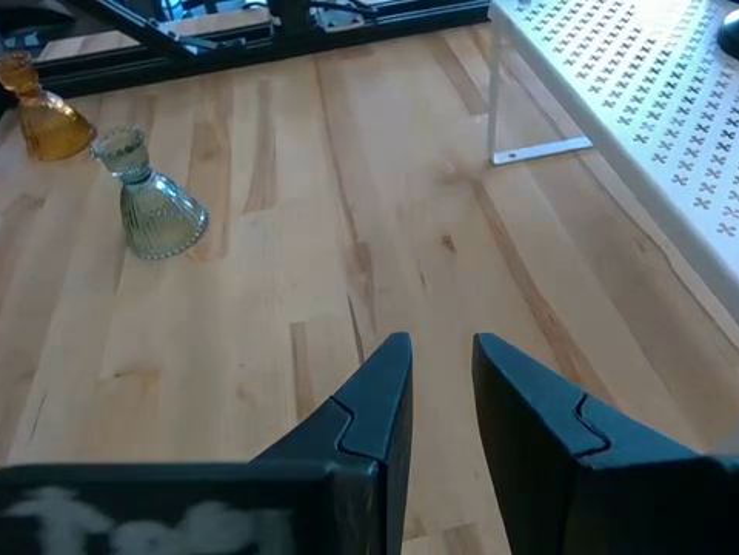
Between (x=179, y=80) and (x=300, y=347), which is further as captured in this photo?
(x=179, y=80)

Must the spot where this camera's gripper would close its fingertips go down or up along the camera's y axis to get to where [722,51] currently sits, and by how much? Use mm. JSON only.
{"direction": "up", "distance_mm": 148}

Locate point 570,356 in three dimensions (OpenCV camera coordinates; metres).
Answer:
(0.130, 0.051, 0.313)

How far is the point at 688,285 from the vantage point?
0.34 metres

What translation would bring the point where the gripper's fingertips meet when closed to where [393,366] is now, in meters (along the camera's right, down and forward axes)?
(-0.014, -0.003, -0.022)

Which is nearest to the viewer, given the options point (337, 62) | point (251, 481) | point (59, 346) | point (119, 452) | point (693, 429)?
point (251, 481)

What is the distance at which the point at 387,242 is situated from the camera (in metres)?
0.40

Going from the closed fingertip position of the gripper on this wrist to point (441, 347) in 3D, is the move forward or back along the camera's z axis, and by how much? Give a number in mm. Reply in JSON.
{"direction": "forward", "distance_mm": 223}

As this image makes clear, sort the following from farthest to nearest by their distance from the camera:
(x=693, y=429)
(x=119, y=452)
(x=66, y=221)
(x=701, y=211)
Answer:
(x=66, y=221)
(x=119, y=452)
(x=693, y=429)
(x=701, y=211)

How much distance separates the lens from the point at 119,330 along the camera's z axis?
378mm

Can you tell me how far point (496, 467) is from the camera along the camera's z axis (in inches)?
3.49

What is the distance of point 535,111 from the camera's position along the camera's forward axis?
49.1cm

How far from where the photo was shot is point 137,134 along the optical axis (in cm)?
37.9

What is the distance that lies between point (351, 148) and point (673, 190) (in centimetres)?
33.3

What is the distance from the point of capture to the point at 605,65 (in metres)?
0.27

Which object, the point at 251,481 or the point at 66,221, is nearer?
the point at 251,481

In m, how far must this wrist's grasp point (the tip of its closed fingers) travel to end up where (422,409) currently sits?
0.21

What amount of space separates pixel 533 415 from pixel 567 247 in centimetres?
33.1

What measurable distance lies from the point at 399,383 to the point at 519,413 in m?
0.02

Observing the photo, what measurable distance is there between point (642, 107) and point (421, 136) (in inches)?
10.41

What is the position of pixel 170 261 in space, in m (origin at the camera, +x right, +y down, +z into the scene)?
(-0.161, -0.013, 0.419)

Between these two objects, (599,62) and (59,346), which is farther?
(59,346)

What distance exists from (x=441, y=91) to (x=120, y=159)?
326 mm

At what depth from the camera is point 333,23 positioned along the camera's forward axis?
63.1cm

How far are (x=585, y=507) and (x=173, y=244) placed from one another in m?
0.41

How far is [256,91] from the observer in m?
0.59

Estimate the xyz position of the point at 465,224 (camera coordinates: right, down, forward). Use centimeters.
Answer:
(7.9, -4.3, 40.2)
